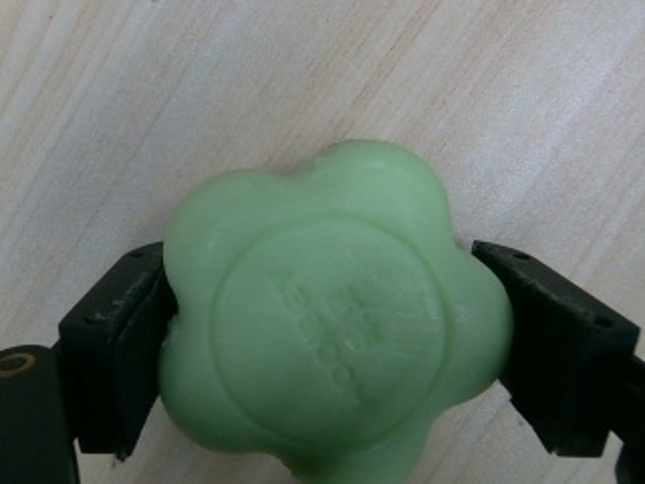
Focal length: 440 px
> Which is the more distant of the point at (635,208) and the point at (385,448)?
point at (635,208)
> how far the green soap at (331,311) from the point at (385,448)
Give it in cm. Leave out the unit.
2.3
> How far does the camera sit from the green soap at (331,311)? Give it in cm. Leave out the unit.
6.3
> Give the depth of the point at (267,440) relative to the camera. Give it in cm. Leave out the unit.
6.5
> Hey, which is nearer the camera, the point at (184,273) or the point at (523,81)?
point at (184,273)
